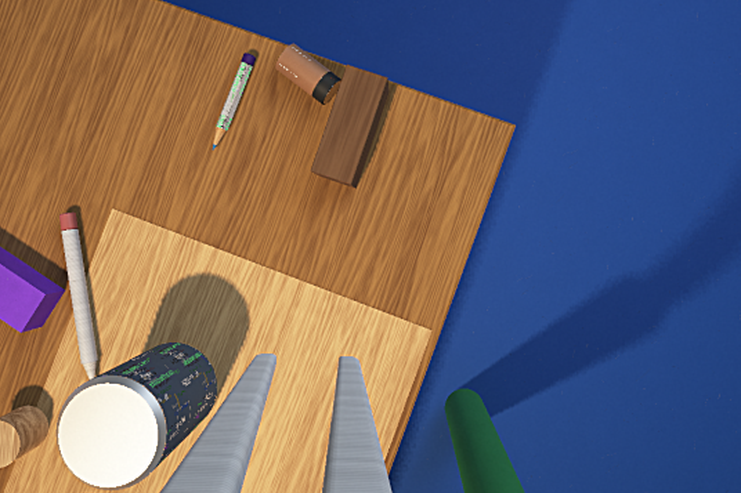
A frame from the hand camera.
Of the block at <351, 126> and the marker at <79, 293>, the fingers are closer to the block.
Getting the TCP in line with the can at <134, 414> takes 13.6 centimeters left and 15.0 centimeters down.
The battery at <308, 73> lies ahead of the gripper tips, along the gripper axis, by 31.3 centimeters.
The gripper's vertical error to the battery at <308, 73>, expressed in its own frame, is 4.5 centimeters up.
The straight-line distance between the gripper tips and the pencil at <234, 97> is 34.0 centimeters.
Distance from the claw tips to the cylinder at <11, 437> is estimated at 40.0 centimeters.
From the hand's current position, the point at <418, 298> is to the right.
